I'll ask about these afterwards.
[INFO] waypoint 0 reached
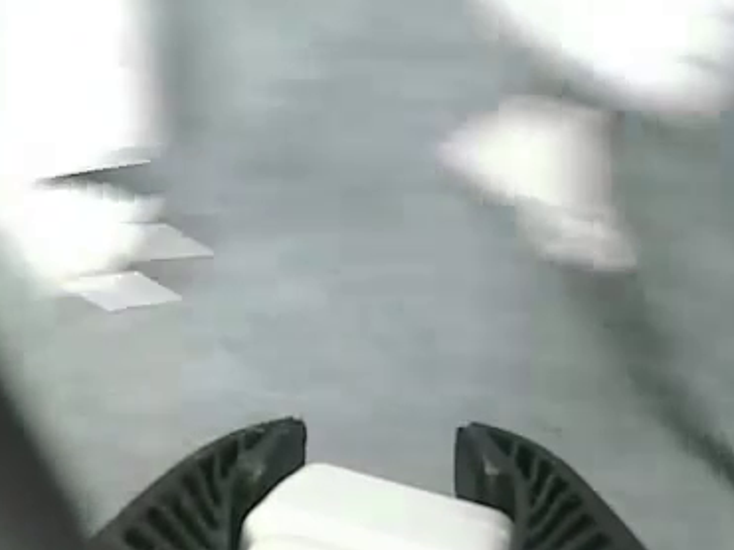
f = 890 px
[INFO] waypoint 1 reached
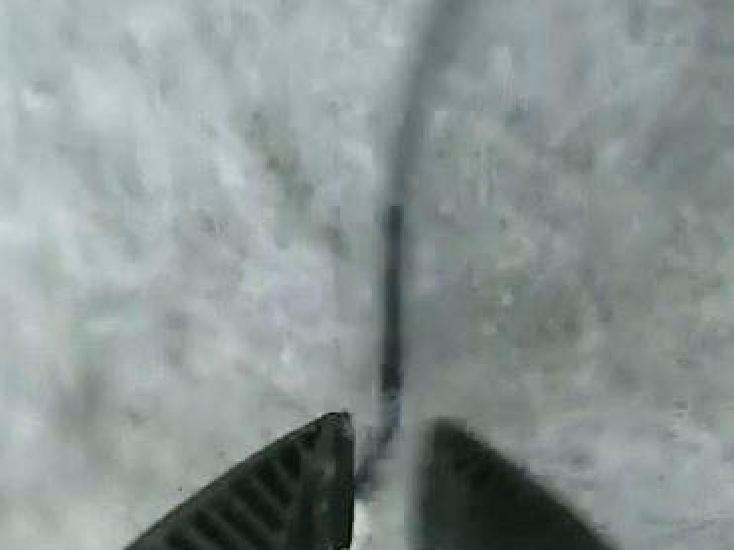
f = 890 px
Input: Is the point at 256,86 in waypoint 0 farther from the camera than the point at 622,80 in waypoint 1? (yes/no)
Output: Yes.
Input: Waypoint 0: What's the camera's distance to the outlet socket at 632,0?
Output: 211 mm.
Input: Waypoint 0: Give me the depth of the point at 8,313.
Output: 222 mm.
